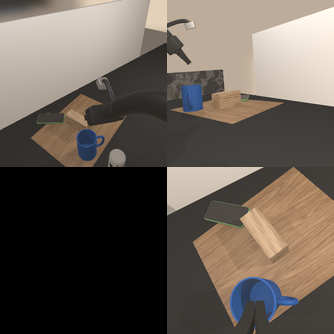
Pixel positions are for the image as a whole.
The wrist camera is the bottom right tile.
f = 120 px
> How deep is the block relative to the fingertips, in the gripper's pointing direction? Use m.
Approximately 0.182 m
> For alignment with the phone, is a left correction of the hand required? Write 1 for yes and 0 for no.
1
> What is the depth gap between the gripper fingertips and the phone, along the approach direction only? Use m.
Approximately 0.306 m
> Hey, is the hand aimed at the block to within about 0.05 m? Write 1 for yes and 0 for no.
1
